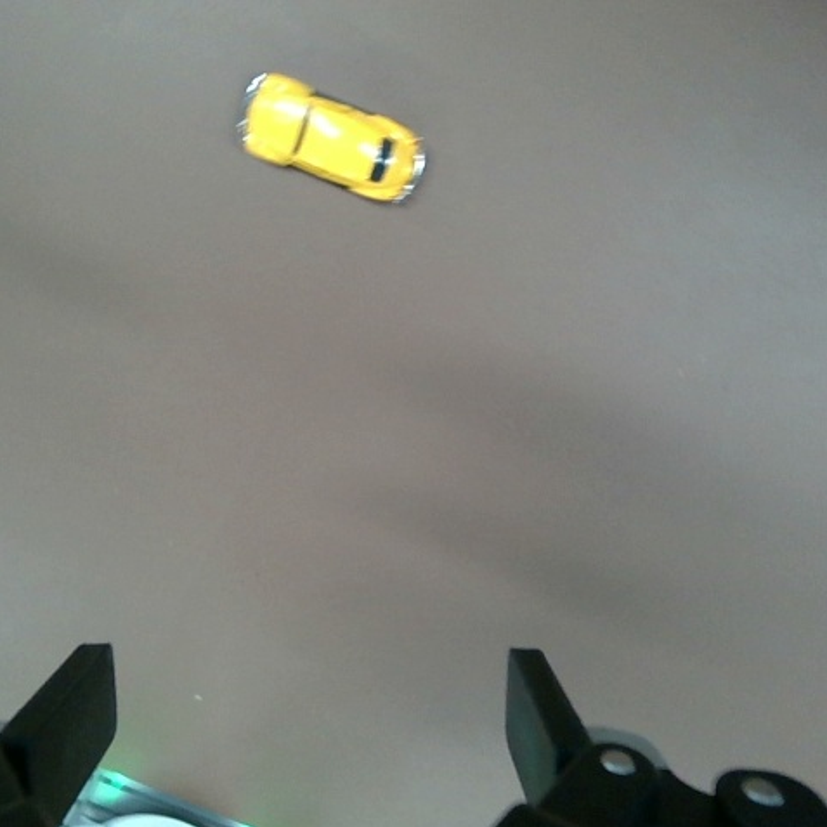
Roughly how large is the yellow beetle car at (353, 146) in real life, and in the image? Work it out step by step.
True size ~ 11.2 cm
Edge pixels: (244, 106), (421, 172)
Size in the image = sqrt((421 - 244)**2 + (172 - 106)**2) = 189 px
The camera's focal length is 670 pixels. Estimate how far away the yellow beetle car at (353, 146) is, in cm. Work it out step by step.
Depth = focal length * true size / size in the image = 670 * 11.2 / 189 = 39.7 cm
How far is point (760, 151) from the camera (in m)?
0.402
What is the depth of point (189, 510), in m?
0.507
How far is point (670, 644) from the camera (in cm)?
53.0
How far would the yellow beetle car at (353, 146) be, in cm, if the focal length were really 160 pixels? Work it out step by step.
Depth = focal length * true size / size in the image = 160 * 11.2 / 189 = 9.5 cm
